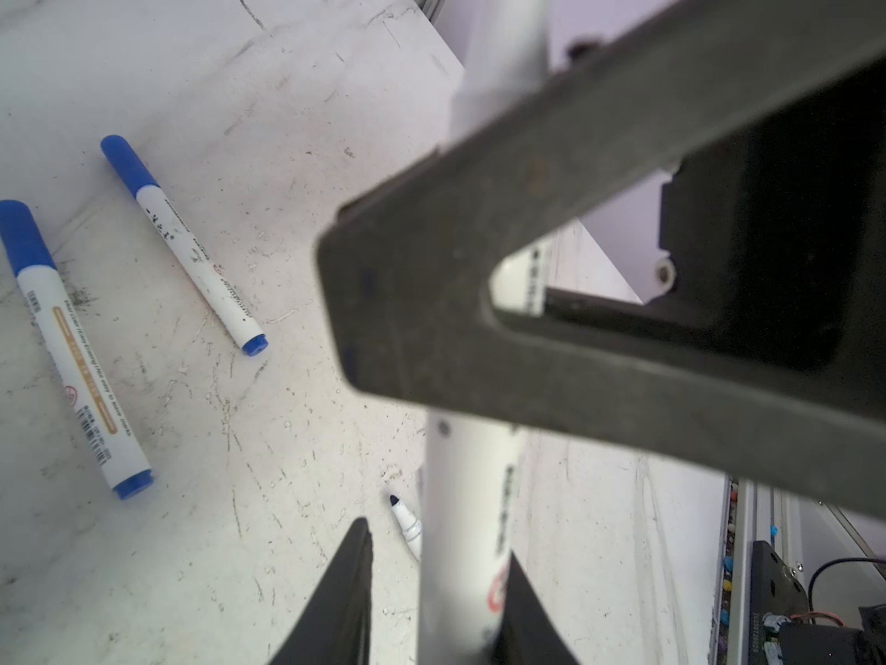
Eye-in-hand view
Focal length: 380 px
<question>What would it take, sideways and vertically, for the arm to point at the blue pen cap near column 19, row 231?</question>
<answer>7 inches left, 2 inches up.</answer>
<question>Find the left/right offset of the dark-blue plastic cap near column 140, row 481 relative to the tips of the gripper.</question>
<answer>5 inches left.</answer>
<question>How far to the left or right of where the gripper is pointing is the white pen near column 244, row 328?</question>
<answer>4 inches left.</answer>
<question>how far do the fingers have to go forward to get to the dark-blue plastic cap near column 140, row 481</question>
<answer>Approximately 2 inches.</answer>
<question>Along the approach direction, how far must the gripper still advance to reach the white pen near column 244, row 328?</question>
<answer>Approximately 5 inches.</answer>
